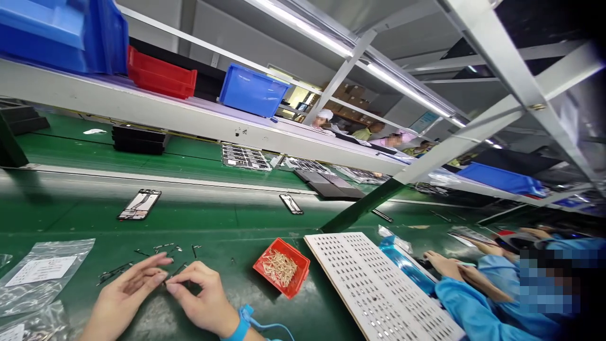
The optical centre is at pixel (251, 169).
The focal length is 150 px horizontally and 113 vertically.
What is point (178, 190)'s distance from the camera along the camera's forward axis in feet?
2.138

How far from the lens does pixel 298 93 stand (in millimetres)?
2837

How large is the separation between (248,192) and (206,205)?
0.820 ft

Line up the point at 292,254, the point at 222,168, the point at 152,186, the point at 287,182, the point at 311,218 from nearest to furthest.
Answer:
the point at 292,254, the point at 152,186, the point at 311,218, the point at 222,168, the point at 287,182

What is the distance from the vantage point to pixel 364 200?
53.4 cm

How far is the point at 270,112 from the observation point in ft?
1.710

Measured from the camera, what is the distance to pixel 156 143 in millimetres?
819

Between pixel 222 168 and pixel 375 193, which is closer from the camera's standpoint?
pixel 375 193

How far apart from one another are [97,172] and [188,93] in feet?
2.052

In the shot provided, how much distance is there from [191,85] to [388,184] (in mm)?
676

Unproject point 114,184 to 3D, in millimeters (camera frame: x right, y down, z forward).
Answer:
(-529, 75, 569)

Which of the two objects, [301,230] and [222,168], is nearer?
[301,230]

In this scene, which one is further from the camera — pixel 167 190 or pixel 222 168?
pixel 222 168

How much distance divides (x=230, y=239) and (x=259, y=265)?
0.130 meters

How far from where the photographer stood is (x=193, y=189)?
686 millimetres

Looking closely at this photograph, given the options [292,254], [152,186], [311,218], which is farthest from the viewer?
[311,218]

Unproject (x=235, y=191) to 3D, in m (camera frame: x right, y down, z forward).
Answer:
(-0.080, 0.147, 0.761)

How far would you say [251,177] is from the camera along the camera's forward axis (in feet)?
3.096

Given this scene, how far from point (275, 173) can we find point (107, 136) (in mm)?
1103

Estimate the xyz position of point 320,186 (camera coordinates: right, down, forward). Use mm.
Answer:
(522, 163, 1115)

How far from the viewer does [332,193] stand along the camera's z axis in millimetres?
1065

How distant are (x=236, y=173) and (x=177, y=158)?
379mm

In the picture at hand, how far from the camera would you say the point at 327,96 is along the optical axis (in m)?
0.848
